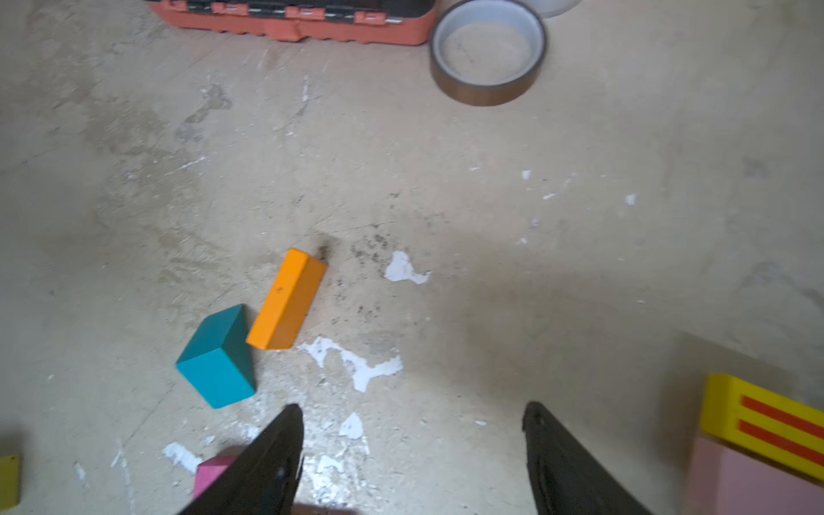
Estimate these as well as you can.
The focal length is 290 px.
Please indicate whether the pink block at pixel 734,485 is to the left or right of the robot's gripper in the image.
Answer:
right
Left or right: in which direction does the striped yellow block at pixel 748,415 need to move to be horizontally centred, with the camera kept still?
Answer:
left
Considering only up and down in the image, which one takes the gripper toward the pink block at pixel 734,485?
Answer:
down
